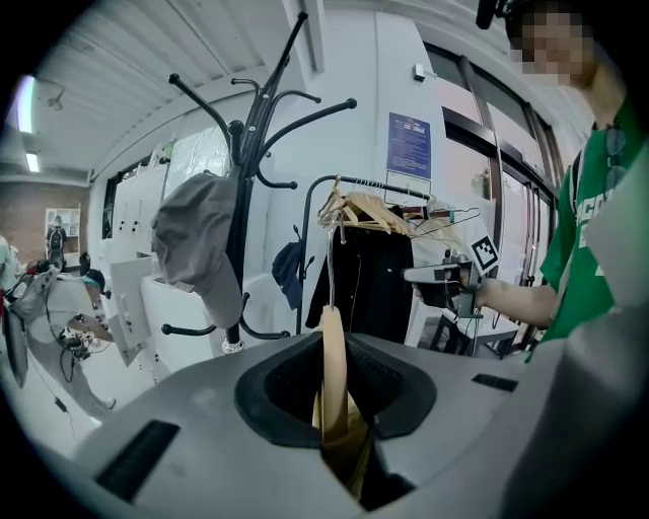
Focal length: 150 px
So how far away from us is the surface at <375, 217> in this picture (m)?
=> 0.543
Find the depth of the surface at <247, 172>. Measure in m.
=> 0.246
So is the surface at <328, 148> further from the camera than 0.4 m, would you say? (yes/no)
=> yes
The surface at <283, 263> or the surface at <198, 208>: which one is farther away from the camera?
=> surface at <283, 263>
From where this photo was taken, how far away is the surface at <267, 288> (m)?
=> 0.844
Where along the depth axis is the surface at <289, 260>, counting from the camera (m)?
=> 0.617
